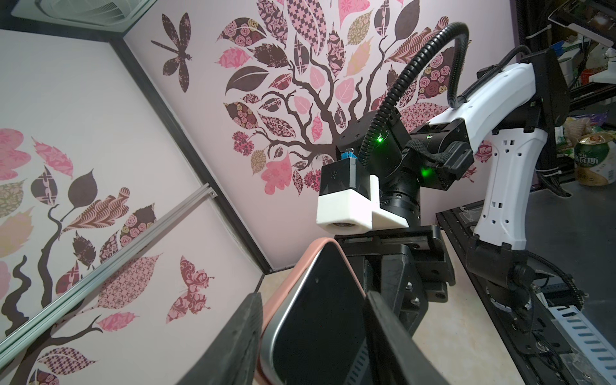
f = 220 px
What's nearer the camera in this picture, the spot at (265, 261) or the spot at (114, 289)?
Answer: the spot at (114, 289)
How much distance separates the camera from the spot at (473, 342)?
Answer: 41.1 cm
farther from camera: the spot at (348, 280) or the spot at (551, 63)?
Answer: the spot at (551, 63)
